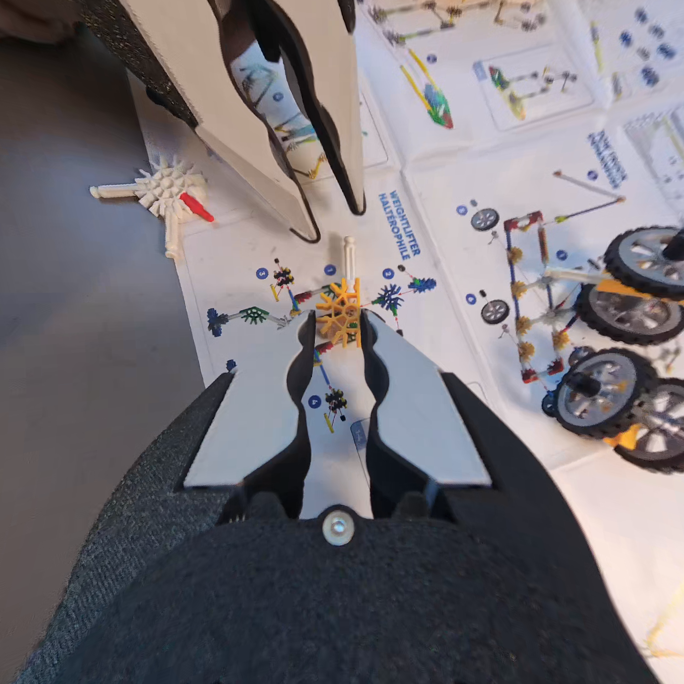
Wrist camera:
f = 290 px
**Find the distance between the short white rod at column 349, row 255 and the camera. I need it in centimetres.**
It's 15.9 cm away.

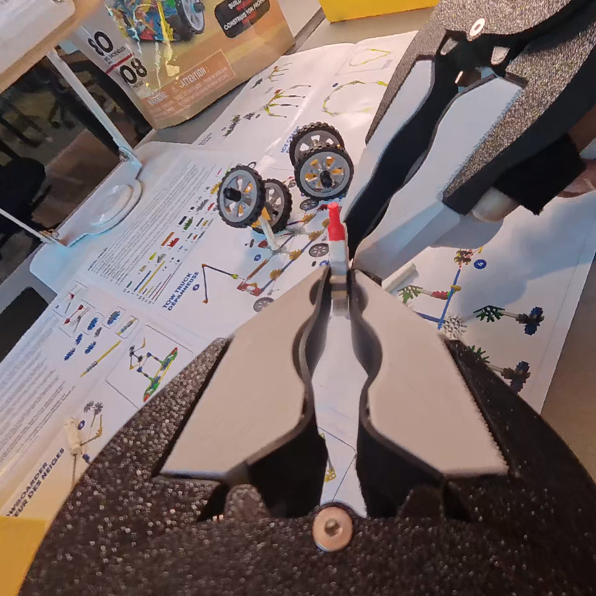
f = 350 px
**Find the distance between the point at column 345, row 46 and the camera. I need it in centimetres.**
It's 40.8 cm away.

